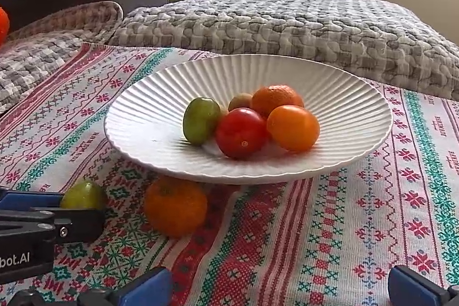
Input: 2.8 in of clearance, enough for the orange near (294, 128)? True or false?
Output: true
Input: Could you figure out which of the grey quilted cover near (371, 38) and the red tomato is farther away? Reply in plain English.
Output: The more distant is the grey quilted cover.
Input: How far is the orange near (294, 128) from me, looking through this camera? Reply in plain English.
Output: Roughly 8.4 in.
